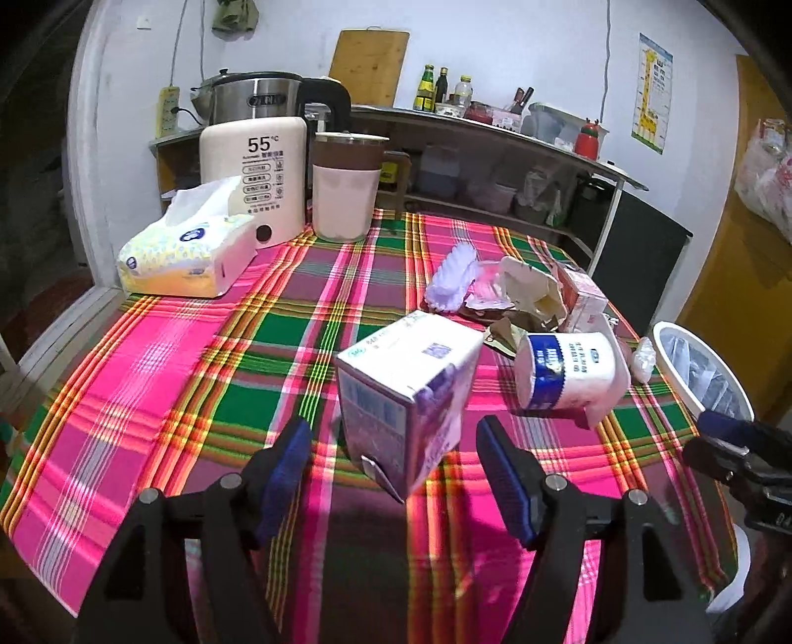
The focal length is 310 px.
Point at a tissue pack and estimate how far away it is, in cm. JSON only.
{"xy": [405, 381], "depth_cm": 9.6}
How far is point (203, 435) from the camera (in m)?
0.141
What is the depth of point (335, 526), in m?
0.118
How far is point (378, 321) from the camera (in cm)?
24.2
